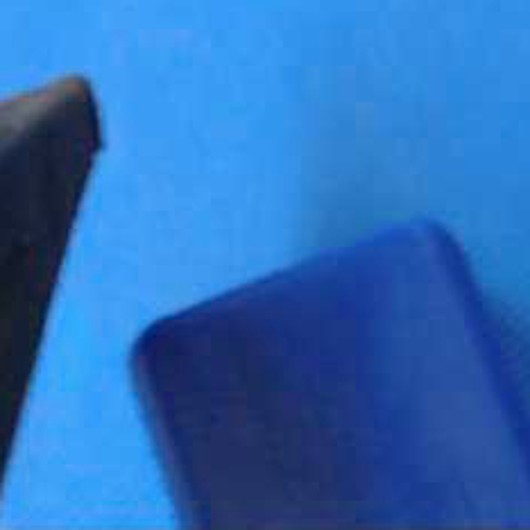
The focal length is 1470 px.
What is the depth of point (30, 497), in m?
0.190
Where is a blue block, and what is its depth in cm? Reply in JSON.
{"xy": [352, 395], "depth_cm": 14.9}
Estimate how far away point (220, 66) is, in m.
0.207
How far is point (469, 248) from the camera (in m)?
0.197
